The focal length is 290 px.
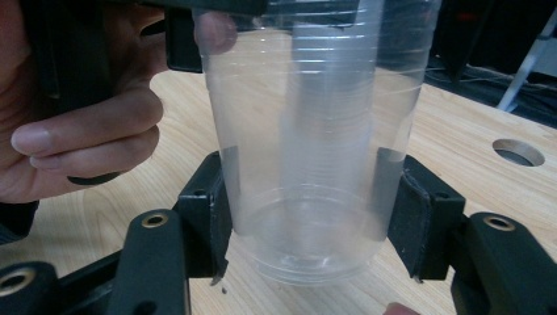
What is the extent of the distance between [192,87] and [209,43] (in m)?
0.424

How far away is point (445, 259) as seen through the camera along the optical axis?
0.074 metres

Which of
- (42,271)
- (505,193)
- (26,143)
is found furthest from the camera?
(505,193)

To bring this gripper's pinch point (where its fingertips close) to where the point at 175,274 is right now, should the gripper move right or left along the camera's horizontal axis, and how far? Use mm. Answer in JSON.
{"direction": "left", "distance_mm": 27}

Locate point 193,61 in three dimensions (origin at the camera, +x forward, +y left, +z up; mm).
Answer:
(130, 38, 44)

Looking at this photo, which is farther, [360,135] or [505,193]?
[505,193]

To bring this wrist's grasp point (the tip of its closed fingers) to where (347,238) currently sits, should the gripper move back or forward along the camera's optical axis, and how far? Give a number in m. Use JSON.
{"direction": "back", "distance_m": 0.035}

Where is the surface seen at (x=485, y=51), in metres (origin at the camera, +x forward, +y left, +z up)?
(1.820, -1.332, 0.677)

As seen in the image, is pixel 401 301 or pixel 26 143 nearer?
pixel 26 143

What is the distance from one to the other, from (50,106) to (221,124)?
0.356 ft

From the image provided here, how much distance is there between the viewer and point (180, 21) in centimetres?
12.4

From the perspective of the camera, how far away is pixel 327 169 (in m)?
0.067

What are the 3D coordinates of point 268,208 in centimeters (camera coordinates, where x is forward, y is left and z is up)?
(7.5, 0.2, -1.3)

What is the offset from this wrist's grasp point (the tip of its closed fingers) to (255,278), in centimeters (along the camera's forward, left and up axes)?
(10.5, 2.6, -8.7)

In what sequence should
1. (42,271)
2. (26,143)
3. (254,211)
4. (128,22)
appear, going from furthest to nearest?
(128,22) > (26,143) > (254,211) > (42,271)

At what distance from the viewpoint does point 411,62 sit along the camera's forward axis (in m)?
0.059

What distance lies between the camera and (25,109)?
12.1 centimetres

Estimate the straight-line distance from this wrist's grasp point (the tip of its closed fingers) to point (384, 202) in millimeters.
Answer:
40

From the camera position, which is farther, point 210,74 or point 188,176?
point 188,176

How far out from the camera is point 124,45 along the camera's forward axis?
0.136 meters

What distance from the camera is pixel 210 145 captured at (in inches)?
13.47

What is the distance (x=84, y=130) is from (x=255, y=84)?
0.315 ft

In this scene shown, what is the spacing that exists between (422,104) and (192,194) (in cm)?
41.7

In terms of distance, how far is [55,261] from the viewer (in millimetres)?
229

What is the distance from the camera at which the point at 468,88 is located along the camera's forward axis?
1691 mm

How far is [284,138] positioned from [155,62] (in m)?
0.111
